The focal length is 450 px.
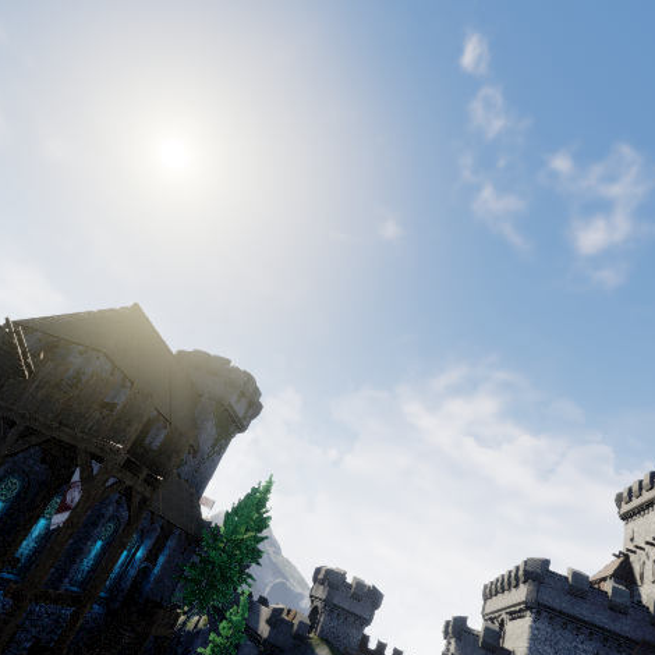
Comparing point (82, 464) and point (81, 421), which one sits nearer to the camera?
point (82, 464)

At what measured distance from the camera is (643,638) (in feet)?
109

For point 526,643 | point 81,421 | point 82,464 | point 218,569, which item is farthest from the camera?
point 526,643

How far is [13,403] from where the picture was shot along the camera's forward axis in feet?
49.3

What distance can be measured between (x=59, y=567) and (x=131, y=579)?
21.7ft

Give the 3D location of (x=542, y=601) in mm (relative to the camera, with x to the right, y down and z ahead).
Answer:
(17917, 23034, 35481)

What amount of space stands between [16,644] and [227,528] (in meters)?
15.0

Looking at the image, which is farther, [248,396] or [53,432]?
[248,396]

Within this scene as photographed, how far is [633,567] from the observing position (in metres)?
47.0

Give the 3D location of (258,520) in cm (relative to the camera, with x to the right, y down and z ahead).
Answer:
(-611, 1726, 3770)

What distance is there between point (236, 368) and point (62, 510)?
25.3 metres

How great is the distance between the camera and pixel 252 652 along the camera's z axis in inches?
1836

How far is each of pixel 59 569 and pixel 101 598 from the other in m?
4.93

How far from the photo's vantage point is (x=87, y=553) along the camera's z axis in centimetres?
2318

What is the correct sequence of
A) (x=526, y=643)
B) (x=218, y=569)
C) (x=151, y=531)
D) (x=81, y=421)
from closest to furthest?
(x=81, y=421) < (x=151, y=531) < (x=218, y=569) < (x=526, y=643)

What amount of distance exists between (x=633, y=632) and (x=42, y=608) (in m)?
41.8

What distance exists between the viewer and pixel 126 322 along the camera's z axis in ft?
94.6

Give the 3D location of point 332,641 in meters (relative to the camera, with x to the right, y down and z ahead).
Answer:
(0.51, 34.15, 45.01)

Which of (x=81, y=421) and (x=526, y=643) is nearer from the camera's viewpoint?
(x=81, y=421)

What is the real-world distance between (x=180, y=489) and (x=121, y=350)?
12.4 metres

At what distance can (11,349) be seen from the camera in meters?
18.3

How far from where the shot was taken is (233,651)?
133 ft

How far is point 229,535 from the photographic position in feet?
106
